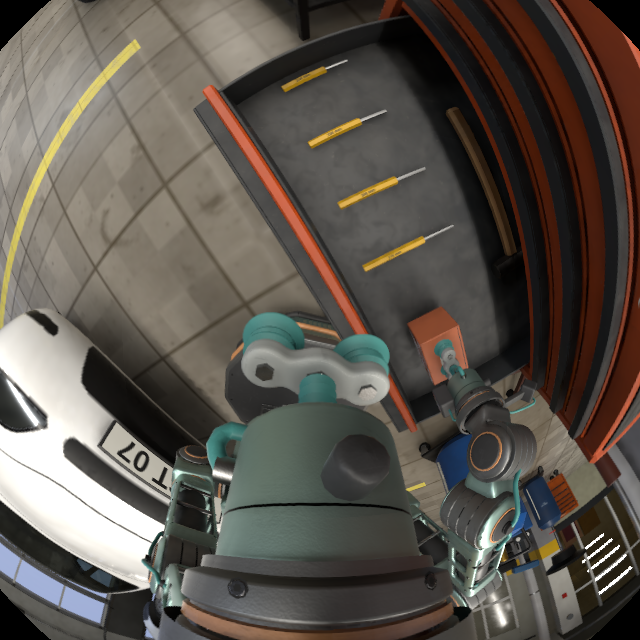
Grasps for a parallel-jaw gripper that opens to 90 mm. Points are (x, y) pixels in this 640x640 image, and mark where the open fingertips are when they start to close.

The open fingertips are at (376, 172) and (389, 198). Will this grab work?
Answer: Yes

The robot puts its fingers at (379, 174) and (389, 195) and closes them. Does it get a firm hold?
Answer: Yes

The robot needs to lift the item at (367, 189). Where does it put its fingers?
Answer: [[377, 174], [388, 196]]

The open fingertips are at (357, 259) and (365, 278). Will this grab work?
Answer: No

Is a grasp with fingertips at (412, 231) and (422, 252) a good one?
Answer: Yes

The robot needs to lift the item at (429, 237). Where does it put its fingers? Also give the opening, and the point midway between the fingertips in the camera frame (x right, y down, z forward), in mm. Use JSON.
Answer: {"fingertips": [[406, 235], [414, 255]], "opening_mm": 36, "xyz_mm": [145, -120, 375]}

